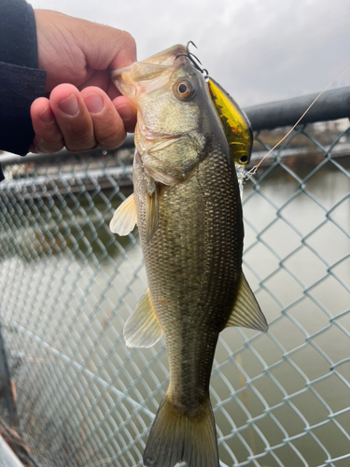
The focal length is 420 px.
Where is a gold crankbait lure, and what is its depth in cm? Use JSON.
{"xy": [232, 123], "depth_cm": 26.1}
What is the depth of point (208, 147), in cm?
28.3
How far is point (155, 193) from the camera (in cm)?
28.4
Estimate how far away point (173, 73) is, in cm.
30.4
